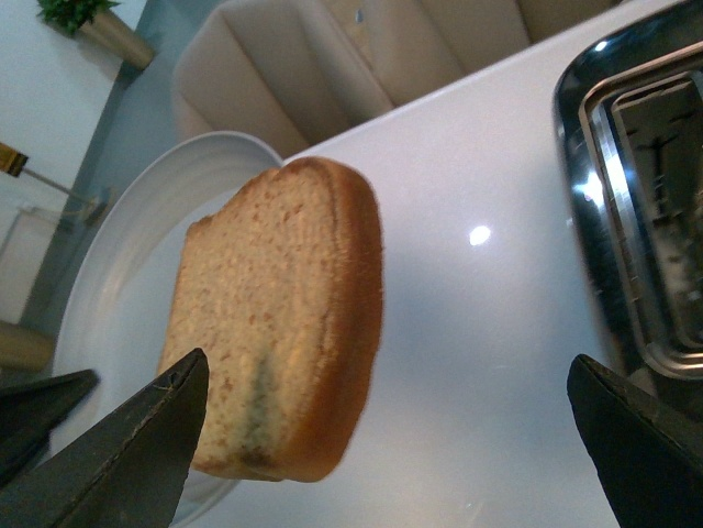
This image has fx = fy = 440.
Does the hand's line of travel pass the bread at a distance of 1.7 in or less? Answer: Yes.
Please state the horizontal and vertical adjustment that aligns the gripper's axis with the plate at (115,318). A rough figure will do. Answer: The gripper should go 6 in to the left and 4 in down.
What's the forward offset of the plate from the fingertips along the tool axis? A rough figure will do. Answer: 6 in ahead.
